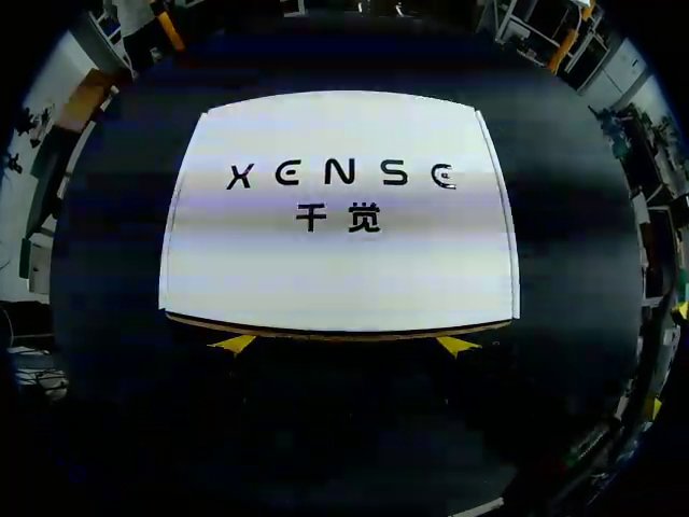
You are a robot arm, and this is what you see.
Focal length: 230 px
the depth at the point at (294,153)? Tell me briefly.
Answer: Seen from the camera, the point at (294,153) lies at a depth of 10.9 cm.
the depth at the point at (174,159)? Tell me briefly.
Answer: Seen from the camera, the point at (174,159) lies at a depth of 15.9 cm.
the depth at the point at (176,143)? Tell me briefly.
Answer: Seen from the camera, the point at (176,143) lies at a depth of 16.3 cm.
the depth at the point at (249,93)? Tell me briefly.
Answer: Seen from the camera, the point at (249,93) lies at a depth of 17.2 cm.
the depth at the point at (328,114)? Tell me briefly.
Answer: Seen from the camera, the point at (328,114) lies at a depth of 11.4 cm.
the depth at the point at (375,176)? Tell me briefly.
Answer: Seen from the camera, the point at (375,176) lies at a depth of 10.6 cm.
